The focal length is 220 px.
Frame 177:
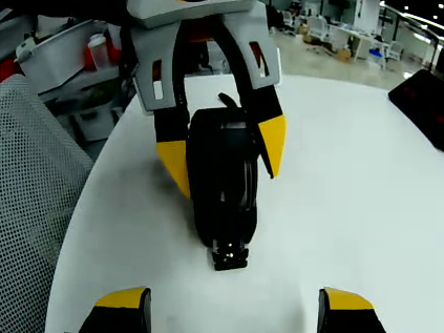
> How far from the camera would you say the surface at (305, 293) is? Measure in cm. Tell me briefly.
The camera is 13.4 cm from the surface at (305, 293).
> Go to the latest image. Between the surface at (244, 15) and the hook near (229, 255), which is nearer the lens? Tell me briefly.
It looks like the surface at (244, 15) is nearer.
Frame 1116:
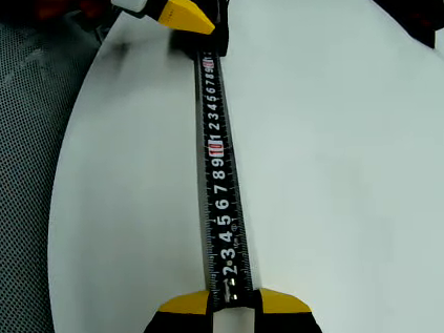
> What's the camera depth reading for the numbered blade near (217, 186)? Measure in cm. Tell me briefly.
The depth is 13.0 cm.
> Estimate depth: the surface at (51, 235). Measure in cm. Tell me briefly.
It's 14.0 cm away.
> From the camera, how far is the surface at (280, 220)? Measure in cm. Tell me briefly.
About 13.9 cm from the camera.
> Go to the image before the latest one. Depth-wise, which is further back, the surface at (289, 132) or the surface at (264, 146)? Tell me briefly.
Probably the surface at (289, 132).
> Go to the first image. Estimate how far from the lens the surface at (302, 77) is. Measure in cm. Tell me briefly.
Around 46.8 cm.
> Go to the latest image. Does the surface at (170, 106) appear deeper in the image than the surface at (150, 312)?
Yes.
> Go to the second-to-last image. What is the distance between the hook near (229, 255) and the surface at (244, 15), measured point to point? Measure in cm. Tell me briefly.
It's about 16.8 cm.
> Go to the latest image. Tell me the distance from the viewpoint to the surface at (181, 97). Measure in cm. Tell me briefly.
Close to 19.1 cm.
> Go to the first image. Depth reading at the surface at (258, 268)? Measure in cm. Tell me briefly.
Roughly 15.1 cm.
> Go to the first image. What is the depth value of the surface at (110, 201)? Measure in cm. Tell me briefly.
Around 20.3 cm.
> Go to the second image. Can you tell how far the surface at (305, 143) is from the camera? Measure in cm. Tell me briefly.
Somewhere near 16.4 cm.
